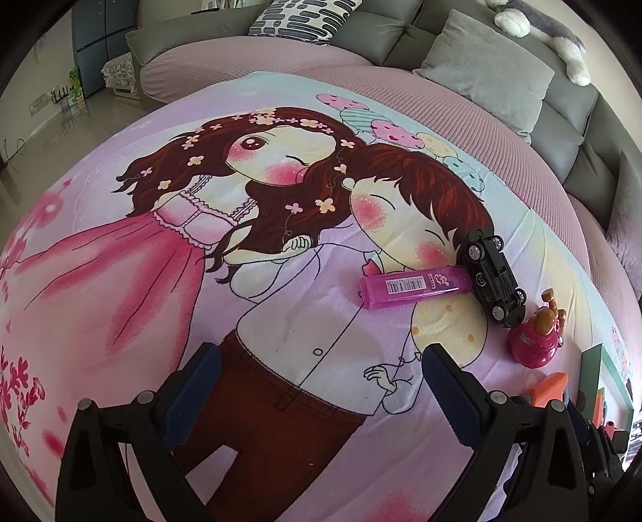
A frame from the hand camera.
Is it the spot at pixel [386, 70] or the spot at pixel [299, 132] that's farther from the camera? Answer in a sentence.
For the spot at pixel [386, 70] versus the spot at pixel [299, 132], the deeper object is the spot at pixel [386, 70].

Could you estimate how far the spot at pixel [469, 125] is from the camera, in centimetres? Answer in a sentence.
Along the camera's viewing axis, the spot at pixel [469, 125] is 34.2 cm out.

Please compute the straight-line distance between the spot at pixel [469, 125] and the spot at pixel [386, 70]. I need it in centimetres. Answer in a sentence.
The spot at pixel [469, 125] and the spot at pixel [386, 70] sit about 29.5 cm from each other.

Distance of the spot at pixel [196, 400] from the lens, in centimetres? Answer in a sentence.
The spot at pixel [196, 400] appears at a camera distance of 7.9 cm.

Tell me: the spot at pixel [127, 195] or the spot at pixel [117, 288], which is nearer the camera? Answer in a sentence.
Of the spot at pixel [127, 195] and the spot at pixel [117, 288], nearest the camera position is the spot at pixel [117, 288].

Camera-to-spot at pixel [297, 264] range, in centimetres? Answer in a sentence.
The z-distance from the camera to the spot at pixel [297, 264] is 14.0 cm.

